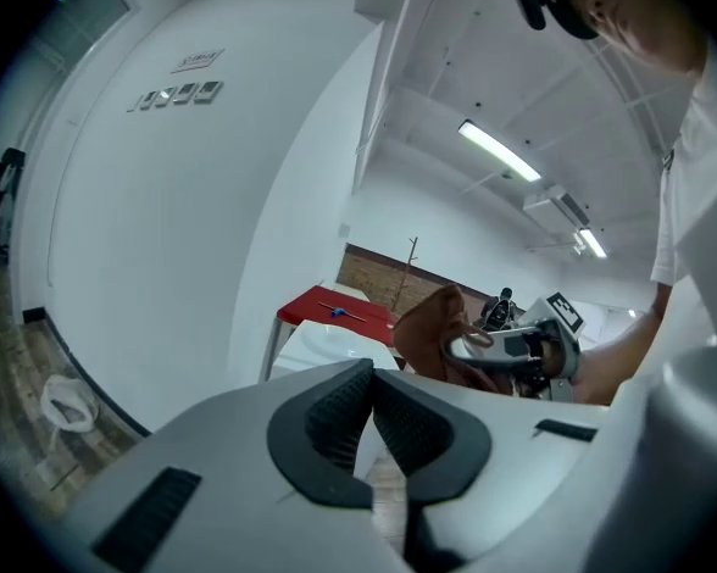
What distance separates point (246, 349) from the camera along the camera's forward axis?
1.833 feet

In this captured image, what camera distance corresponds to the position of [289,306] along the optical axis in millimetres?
958

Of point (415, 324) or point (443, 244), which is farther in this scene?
point (443, 244)

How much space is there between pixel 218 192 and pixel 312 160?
341 mm

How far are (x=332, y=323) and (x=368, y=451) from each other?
0.642 m

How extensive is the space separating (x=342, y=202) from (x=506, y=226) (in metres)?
3.382

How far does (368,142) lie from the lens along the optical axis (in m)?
1.336

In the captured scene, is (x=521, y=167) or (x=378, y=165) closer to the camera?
(x=521, y=167)

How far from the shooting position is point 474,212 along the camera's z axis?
9.576 ft

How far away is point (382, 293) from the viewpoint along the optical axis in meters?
3.114

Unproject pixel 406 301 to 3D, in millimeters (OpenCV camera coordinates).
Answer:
(827, 265, 3110)

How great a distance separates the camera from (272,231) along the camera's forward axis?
502mm

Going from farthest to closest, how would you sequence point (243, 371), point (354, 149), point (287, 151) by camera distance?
point (354, 149) > point (243, 371) > point (287, 151)

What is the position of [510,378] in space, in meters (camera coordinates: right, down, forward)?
(0.146, 0.092, 0.137)

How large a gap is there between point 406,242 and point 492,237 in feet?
5.892

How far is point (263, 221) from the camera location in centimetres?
43.0

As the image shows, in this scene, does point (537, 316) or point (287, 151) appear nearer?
point (537, 316)

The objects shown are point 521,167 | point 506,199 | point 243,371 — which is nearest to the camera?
point 243,371

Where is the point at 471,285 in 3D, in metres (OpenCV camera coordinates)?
(2.083, -0.003, 3.075)

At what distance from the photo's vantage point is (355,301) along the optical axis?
1752 mm

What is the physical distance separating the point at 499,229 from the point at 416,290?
214.3 centimetres

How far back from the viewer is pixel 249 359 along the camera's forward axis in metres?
0.596

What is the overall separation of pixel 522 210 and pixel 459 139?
74.73 inches
